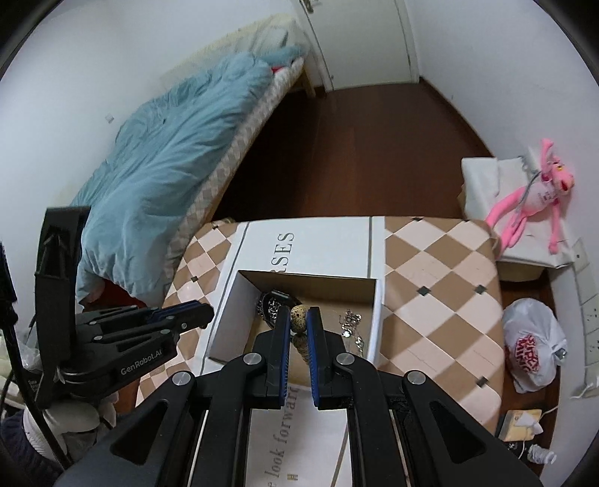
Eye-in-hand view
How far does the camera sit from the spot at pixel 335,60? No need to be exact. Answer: About 60 inches.
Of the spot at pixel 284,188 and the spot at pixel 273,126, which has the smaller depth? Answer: The spot at pixel 284,188.
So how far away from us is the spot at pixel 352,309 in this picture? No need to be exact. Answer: About 11 inches.
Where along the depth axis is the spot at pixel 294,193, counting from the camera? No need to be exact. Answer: About 44 inches.
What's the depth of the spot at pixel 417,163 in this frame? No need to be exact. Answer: About 39 inches.
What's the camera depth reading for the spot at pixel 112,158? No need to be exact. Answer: About 47 inches.
